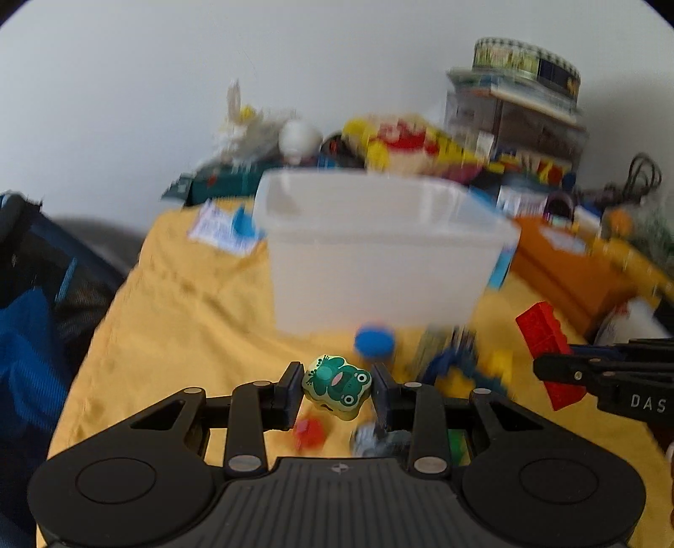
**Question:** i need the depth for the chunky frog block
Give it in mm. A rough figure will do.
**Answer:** 140 mm.

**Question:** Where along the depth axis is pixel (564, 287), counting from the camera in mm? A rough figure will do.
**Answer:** 395 mm.

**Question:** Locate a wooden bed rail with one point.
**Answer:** Not in the image.

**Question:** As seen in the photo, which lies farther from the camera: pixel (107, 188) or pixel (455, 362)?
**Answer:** Pixel (107, 188).

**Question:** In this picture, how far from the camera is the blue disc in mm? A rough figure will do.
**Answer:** 292 mm.

